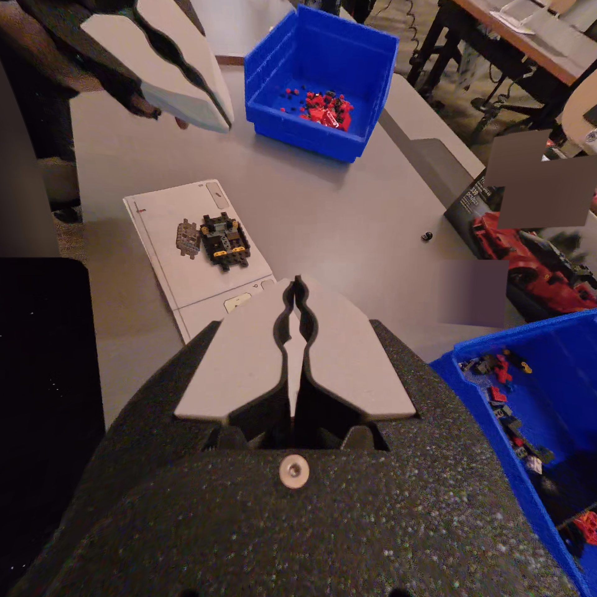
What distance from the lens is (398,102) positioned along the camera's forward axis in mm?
615

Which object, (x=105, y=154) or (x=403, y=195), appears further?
(x=403, y=195)

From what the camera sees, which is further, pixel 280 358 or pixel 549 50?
pixel 549 50

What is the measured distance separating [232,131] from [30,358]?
16.92 inches

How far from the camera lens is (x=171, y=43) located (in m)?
0.169

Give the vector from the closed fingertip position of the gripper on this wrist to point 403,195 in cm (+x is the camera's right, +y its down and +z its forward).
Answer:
(19.3, -18.0, 31.5)

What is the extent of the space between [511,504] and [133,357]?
0.296m

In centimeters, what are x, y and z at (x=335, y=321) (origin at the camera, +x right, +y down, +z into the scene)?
(1.4, 0.9, 9.4)

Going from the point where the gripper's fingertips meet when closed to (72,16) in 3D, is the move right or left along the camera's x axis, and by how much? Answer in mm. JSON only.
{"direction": "left", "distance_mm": 132}

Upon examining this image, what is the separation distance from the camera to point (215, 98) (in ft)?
0.576

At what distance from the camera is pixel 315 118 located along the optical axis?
18.85 inches

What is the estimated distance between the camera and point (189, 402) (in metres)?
0.067

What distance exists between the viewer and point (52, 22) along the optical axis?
14.4 centimetres

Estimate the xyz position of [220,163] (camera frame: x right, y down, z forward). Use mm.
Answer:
(-126, -217, 403)

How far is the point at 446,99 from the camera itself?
7.620ft

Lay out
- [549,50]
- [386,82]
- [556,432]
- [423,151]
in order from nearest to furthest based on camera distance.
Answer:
[556,432]
[386,82]
[423,151]
[549,50]

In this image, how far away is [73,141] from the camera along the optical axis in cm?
38.8

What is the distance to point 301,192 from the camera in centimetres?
41.0

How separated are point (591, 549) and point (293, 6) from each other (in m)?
1.241

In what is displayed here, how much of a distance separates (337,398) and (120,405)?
0.256 metres

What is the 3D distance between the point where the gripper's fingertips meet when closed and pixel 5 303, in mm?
297

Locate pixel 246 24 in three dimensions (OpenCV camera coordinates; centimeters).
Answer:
(-12.9, -67.3, 61.5)

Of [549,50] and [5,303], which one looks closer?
[5,303]

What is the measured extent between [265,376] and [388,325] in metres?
0.289

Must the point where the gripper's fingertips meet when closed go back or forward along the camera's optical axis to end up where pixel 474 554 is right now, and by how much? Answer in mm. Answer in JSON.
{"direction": "back", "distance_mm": 104}

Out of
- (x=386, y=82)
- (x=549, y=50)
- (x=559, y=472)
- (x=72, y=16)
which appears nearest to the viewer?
(x=72, y=16)

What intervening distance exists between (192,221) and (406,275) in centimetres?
31.9
